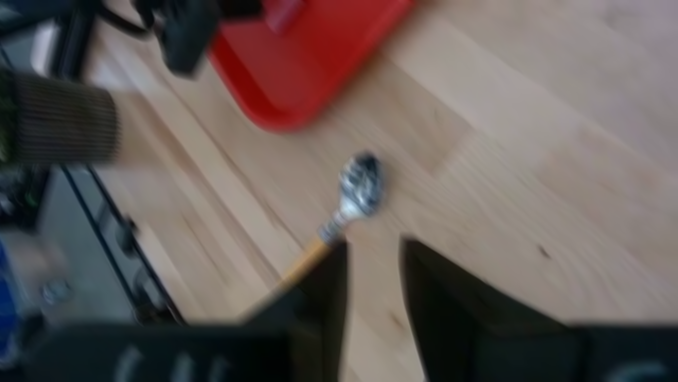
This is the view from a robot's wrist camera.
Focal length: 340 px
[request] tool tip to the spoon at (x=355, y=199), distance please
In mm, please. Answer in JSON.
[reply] {"answer_mm": 187}
